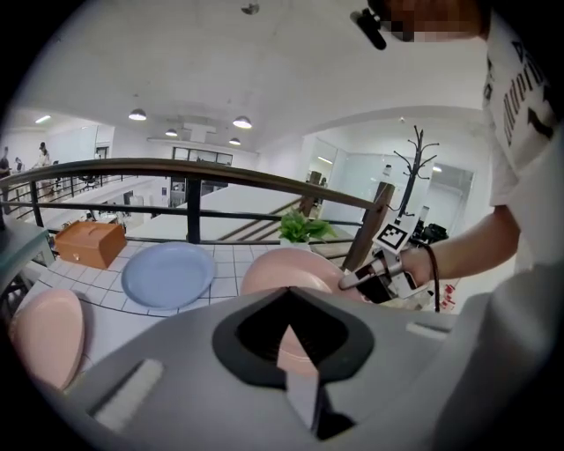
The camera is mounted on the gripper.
In this picture, how far from the camera is the spot at pixel (231, 122) in feet? A rough figure will do. Don't use digits.
Fourteen feet.
Looking at this photo, what's the depth of the spot at pixel (283, 127) in feet? A rough figure will do. Don't use digits.
Eleven feet.
Need the farther of the spot at pixel (337, 131) and the spot at pixel (394, 236) from the camera.
The spot at pixel (337, 131).
how far is it the spot at pixel (216, 132) to the spot at pixel (202, 124)
I need it in feet. A rough figure will do. Don't use digits.
Two feet.
